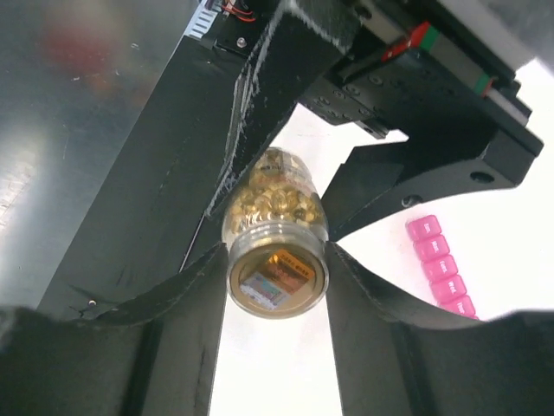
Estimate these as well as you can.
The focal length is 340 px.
the pink pill organizer at (431, 247) horizontal offset from tool tip: right: 21 cm
fingertips → the bottle: 2 cm
the pink pill organizer at (431, 247) along-axis offset from the gripper tips: 17 cm
